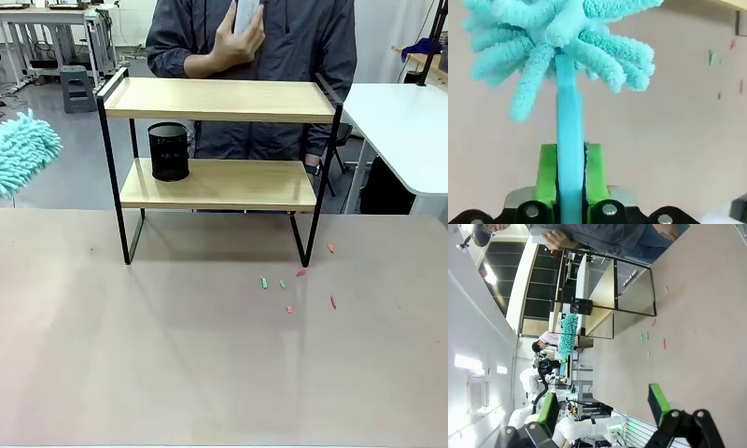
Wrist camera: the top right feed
The camera is separated from the surface at <654, 141> by 56 centimetres.
For the surface at <485, 91> versus the surface at <606, 119>, closer to the camera is the surface at <485, 91>.
The distance of the surface at <606, 119> from the surface at <654, 141> is about 12 centimetres.
The 3D distance between the surface at <485, 91> and the surface at <719, 196> comes to 59 centimetres.
